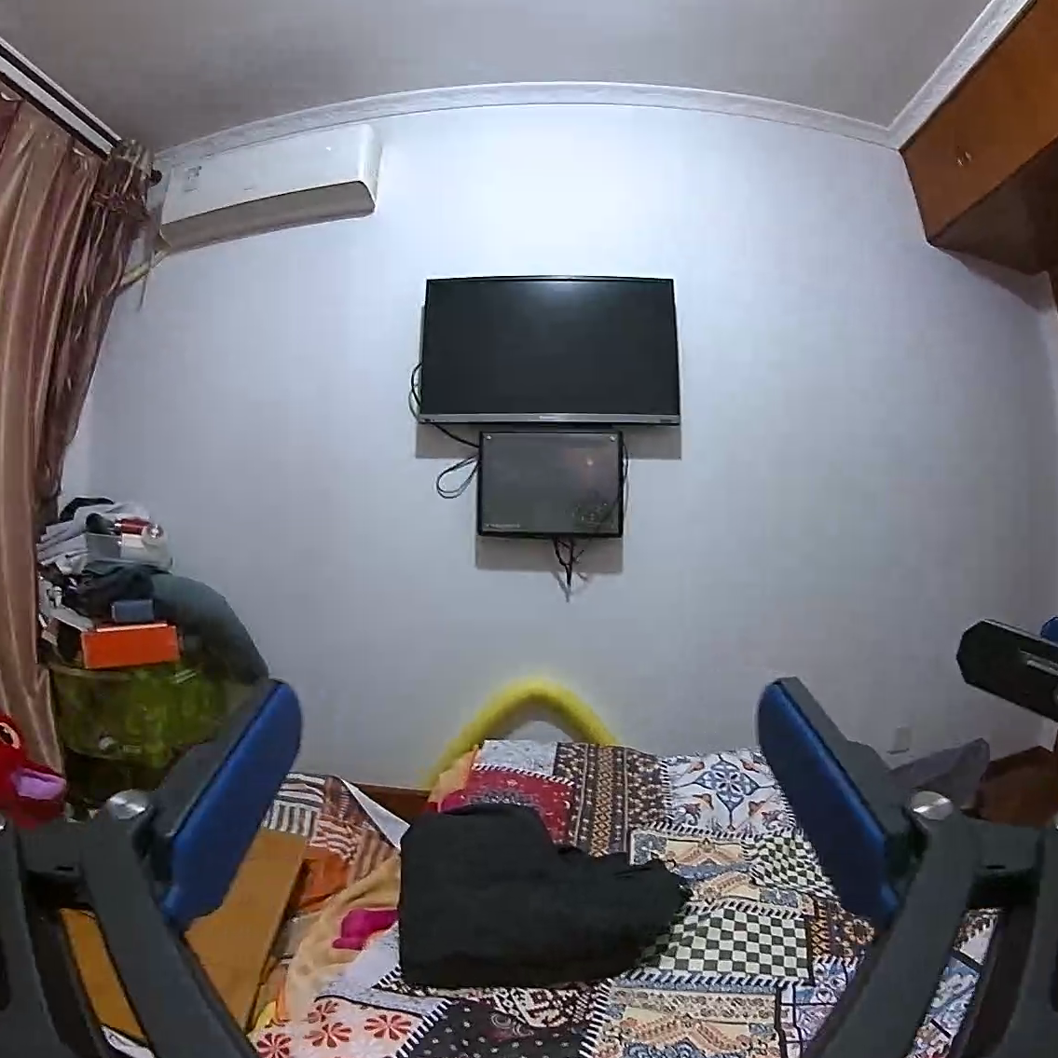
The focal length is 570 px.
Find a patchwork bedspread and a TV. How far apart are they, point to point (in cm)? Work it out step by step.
Patchwork bedspread: pixel (691, 809), depth ≈ 76.3 cm
TV: pixel (509, 350), depth ≈ 154.4 cm
Difference in the image plane ≈ 95.8 cm
Depth difference = 154.4 - 76.3 = 78.1 cm
Total distance = √(difference in the image plane² + depth difference²) = √(95.8² + 78.1²) = 123.6 cm
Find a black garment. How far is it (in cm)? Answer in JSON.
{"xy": [499, 905], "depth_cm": 48.2}
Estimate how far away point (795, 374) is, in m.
1.57
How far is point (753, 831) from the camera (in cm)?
72.0
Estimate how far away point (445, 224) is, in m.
1.61
